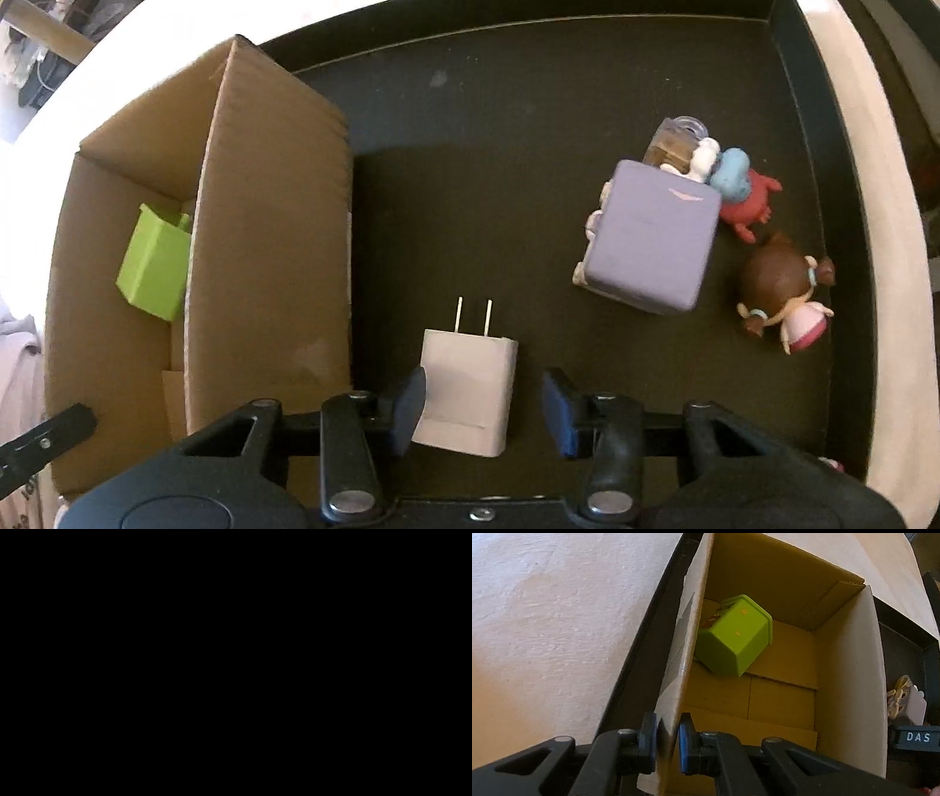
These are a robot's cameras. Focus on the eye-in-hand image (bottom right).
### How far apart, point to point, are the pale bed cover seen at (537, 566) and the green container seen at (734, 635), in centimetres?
21.0 centimetres

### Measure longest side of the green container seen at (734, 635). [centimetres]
6.4 centimetres

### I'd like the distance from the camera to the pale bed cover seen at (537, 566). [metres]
0.268 metres

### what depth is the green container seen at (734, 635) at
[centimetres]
20.4 centimetres

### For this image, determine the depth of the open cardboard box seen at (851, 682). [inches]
7.8 inches

